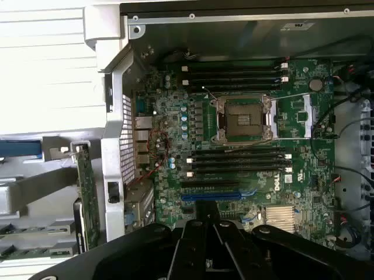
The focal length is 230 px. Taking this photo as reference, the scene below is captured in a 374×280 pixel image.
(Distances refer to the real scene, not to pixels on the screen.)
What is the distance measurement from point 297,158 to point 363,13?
213 millimetres

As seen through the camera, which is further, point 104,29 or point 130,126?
point 130,126

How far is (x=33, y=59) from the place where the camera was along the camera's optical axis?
1.210 feet

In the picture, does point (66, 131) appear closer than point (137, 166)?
No

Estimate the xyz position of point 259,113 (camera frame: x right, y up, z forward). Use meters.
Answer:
(0.112, 0.045, 0.356)

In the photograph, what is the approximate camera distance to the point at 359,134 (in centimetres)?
37.9

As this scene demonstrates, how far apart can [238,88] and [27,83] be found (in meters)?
0.339

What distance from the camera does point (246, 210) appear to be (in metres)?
0.366

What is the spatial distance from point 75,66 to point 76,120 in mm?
89

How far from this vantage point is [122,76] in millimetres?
221

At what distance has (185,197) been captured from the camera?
1.170 ft

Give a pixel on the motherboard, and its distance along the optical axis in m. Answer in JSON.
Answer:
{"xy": [303, 192], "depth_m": 0.366}

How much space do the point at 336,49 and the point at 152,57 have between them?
26.1 centimetres

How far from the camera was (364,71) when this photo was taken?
0.360m

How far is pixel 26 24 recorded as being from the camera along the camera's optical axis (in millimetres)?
368

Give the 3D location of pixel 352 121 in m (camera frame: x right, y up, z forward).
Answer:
(0.272, 0.034, 0.374)

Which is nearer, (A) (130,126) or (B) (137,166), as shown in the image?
(A) (130,126)

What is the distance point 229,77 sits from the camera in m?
0.356
